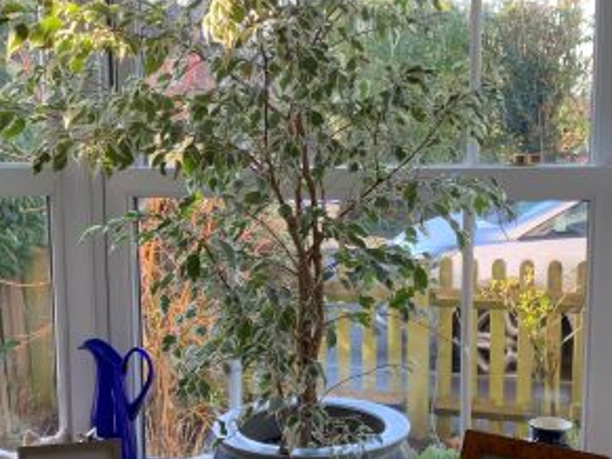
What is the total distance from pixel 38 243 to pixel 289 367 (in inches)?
30.4

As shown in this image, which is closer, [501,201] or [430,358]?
[501,201]

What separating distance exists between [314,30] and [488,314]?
0.65 metres

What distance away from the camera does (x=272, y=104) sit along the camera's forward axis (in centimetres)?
140

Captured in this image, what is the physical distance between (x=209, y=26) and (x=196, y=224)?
0.29 metres

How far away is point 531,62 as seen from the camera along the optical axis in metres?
1.70

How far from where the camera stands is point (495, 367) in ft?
5.68

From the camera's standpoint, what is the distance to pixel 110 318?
6.28 ft

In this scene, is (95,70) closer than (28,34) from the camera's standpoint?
No

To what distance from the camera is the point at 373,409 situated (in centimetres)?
156

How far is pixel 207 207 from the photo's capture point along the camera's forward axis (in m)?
1.84

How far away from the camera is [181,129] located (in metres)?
1.36

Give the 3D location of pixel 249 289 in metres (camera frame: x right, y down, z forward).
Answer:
(-0.08, 0.09, 1.37)

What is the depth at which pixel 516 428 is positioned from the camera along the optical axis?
1728 mm

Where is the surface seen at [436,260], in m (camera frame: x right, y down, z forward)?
(0.23, 0.06, 1.73)

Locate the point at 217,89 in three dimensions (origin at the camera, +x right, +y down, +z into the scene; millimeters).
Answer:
(-126, -199, 1374)

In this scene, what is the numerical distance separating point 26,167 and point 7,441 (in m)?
0.56

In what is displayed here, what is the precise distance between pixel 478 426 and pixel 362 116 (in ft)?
2.26

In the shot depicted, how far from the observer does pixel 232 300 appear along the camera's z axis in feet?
4.49

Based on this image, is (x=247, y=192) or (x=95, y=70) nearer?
(x=247, y=192)

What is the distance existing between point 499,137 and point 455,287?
0.28 metres
